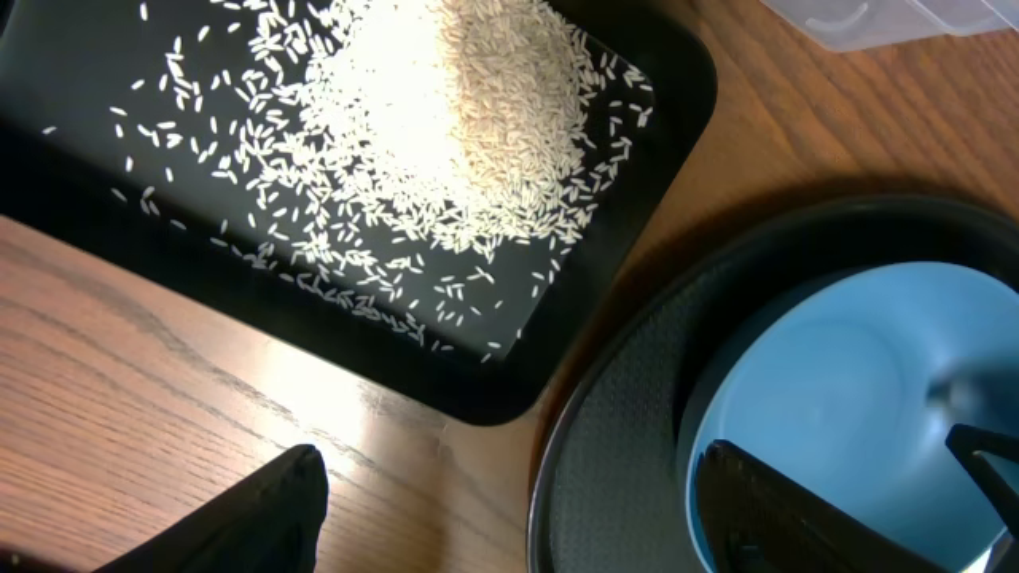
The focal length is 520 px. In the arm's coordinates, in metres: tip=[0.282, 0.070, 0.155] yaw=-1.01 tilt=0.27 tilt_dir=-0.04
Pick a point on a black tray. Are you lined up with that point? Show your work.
Black tray: pixel (69, 66)
Where the gripper would land: (458, 280)
Offset right in the image ≈ -0.157 m
Offset up in the image ≈ 0.094 m
Image right, in the arm's axes = (cos(yaw), sin(yaw)) = (cos(-1.01), sin(-1.01)) = (0.532, -0.847)
Image up, in the arm's axes = (-sin(yaw), cos(yaw)) = (0.847, 0.532)
Move = offset right · image right + offset up · image up = -0.157 · (0.532, -0.847) + 0.094 · (0.847, 0.532) = (-0.004, 0.183) m
Goal = tip + move = (0.282, 0.070) + (-0.004, 0.183) = (0.278, 0.253) m
Length of the move = √((-0.004)² + 0.183²) = 0.183 m
Lined up (within 0.02 m)? 0.183 ≥ 0.02, so no
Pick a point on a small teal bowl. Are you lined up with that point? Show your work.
Small teal bowl: pixel (882, 365)
Where the gripper would land: (458, 280)
Offset right in the image ≈ 0.243 m
Offset up in the image ≈ -0.056 m
Image right, in the arm's axes = (cos(yaw), sin(yaw)) = (cos(-1.01), sin(-1.01)) = (0.532, -0.847)
Image up, in the arm's axes = (-sin(yaw), cos(yaw)) = (0.847, 0.532)
Move = offset right · image right + offset up · image up = 0.243 · (0.532, -0.847) + (-0.056) · (0.847, 0.532) = (0.082, -0.236) m
Goal = tip + move = (0.282, 0.070) + (0.082, -0.236) = (0.364, -0.166) m
Length of the move = √(0.082² + (-0.236)²) = 0.250 m
Lined up (within 0.02 m)? 0.250 ≥ 0.02, so no
